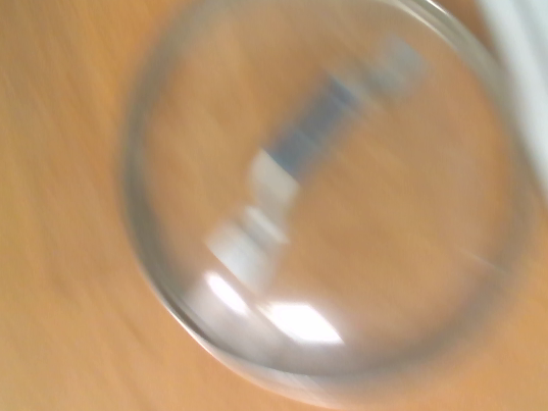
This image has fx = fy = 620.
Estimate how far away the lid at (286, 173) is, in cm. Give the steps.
Physical span ≈ 19.5 cm
Edges: (128, 212), (507, 120)
Apparent span = √((507 - 128)² + (212 - 120)²) = 390 px
Distance from the camera = focal length · physical span / apparent span = 620 · 19.5 / 390 = 31.0 cm
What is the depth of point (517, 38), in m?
0.286
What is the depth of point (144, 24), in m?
0.325
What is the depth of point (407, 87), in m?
0.303
